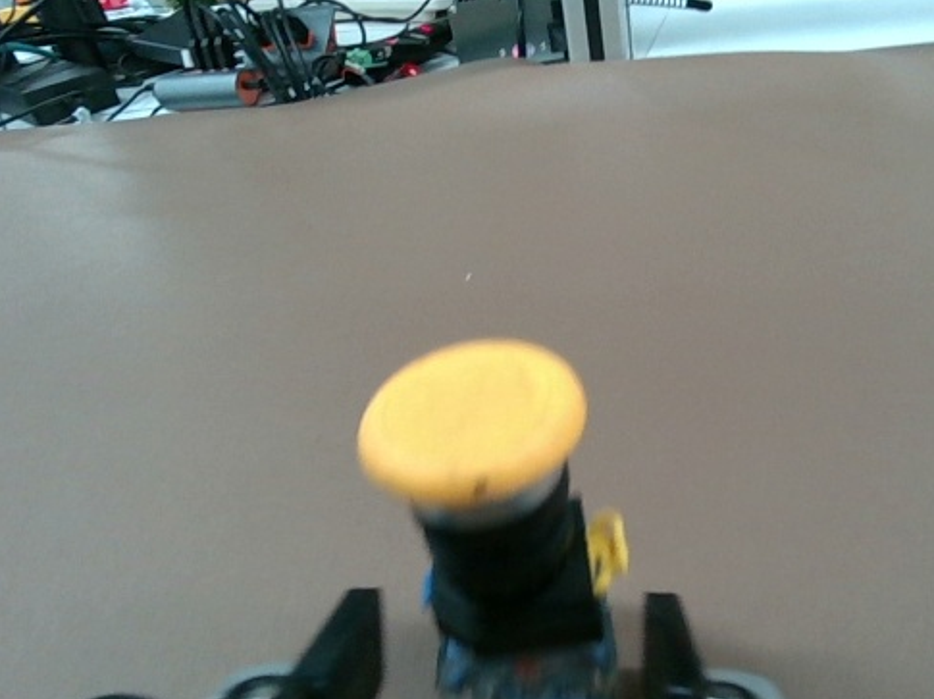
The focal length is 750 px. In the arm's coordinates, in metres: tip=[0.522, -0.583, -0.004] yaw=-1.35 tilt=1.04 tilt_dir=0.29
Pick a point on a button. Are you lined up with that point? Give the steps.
Button: at (472, 418)
Where the gripper would land, going straight down: (511, 658)
Offset right in the image ≈ 0.006 m, ignoring height (the point only appears left of the landing spot because of the viewpoint)
Offset up in the image ≈ -0.001 m
Image right, in the arm's axes = (cos(yaw), sin(yaw)) = (cos(-1.35), sin(-1.35)) = (0.219, -0.976)
Image up, in the arm's axes = (-sin(yaw), cos(yaw)) = (0.976, 0.219)
Move = offset right × image right + offset up × image up = 0.006 × (0.219, -0.976) + (-0.001) × (0.976, 0.219) = (0.000, -0.006) m
Target = tip + move = (0.522, -0.583) + (0.000, -0.006) = (0.522, -0.589) m
Length of the move = √(0.000² + (-0.006)²) = 0.006 m
Lined up (within 0.02 m)? 0.006 < 0.02, so yes
